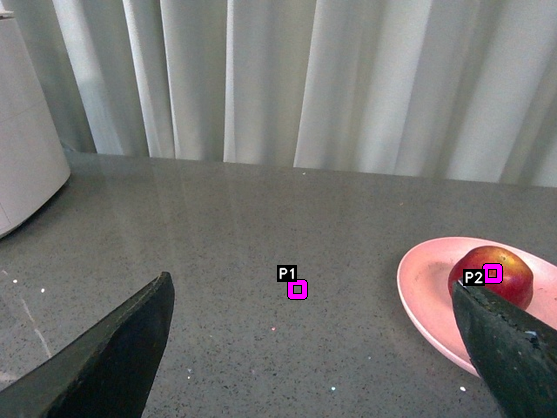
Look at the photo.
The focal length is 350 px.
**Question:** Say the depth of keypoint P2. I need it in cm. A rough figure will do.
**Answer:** Measured from the camera, keypoint P2 is 37 cm away.

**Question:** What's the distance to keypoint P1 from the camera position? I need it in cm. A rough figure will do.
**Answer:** Seen from the camera, keypoint P1 lies at a depth of 43 cm.

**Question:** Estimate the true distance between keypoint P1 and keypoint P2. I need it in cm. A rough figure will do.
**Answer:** From keypoint P1 to keypoint P2 it is 22 cm.

